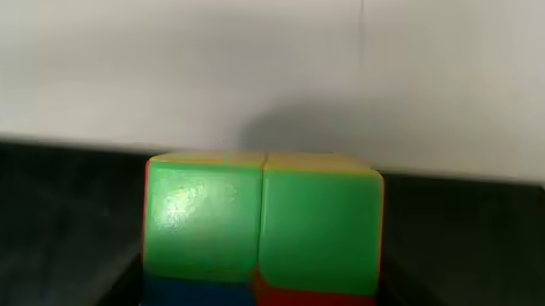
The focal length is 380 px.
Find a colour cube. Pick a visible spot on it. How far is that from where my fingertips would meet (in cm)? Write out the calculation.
Where the fingertips would meet: pixel (259, 248), depth ~ 9.9 cm
Colour cube: pixel (263, 221), depth ~ 8.4 cm
Forward = object depth - fingertip depth = 8.4 - 9.9 = -1.5 cm
Right of the fingertips ~ 0.1 cm
Down from the fingertips ~ -1.1 cm
Distance = sqrt(forward**2 + right**2 + down**2) = sqrt((-1.5)**2 + 0.1**2 + (-1.1)**2) = 1.9 cm
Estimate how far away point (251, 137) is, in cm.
18.2
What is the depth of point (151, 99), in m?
0.181
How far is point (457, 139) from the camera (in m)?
0.197
